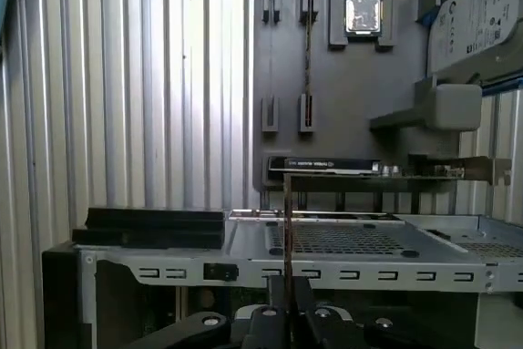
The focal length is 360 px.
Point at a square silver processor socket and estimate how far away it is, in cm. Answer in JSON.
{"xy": [362, 9], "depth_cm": 33.3}
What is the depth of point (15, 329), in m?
0.375
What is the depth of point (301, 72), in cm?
34.9
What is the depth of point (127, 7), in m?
0.346
